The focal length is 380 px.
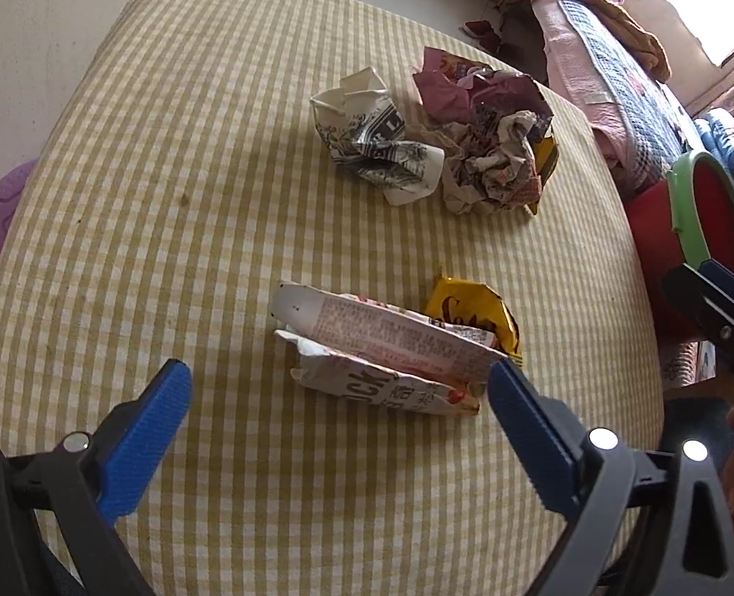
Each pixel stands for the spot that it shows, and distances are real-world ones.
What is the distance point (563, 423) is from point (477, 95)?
21.3cm

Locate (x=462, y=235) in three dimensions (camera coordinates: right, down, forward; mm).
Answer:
(63, -40, 240)

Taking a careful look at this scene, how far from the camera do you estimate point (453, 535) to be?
17.4cm

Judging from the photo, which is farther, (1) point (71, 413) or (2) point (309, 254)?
(2) point (309, 254)

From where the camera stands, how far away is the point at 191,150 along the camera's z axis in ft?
0.585

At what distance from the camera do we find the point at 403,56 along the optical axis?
0.286 m

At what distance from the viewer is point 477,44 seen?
51.12 inches

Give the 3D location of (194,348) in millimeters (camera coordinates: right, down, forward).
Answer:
(-76, 24, 153)

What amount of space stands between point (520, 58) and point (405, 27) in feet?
3.758

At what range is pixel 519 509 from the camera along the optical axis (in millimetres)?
195

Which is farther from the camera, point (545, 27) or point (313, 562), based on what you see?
point (545, 27)

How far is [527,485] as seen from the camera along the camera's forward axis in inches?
7.98

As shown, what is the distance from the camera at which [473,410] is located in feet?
0.547

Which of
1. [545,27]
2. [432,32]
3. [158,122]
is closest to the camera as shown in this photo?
[158,122]

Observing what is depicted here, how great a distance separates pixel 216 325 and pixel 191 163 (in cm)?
9.0

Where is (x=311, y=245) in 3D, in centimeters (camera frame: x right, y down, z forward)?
(-2.9, -2.7, 19.2)

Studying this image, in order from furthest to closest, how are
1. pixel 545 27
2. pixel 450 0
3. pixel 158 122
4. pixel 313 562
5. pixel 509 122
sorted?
pixel 450 0
pixel 545 27
pixel 509 122
pixel 158 122
pixel 313 562

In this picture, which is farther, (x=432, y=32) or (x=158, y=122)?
(x=432, y=32)

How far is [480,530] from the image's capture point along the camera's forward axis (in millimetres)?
181

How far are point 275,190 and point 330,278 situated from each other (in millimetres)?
57

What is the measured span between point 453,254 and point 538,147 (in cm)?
11.6

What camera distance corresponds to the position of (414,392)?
0.156 meters

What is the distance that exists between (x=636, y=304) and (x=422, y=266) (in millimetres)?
276
